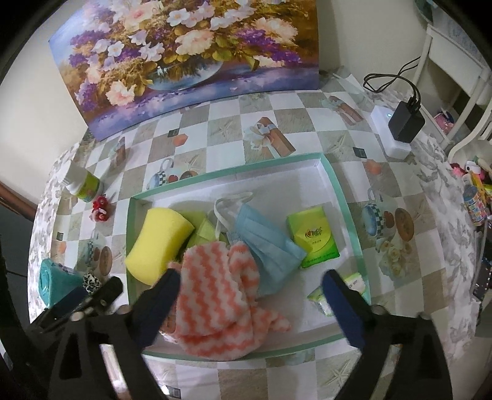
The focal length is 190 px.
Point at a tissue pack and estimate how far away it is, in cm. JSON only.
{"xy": [314, 240], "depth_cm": 19.9}
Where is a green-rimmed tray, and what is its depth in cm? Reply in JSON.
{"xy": [338, 188], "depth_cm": 21.6}
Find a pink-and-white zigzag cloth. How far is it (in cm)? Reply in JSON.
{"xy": [215, 292], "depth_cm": 17.4}
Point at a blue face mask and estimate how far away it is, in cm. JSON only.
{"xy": [264, 243], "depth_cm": 19.4}
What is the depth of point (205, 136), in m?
0.304
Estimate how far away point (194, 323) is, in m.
0.153
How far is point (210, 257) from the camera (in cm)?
19.4
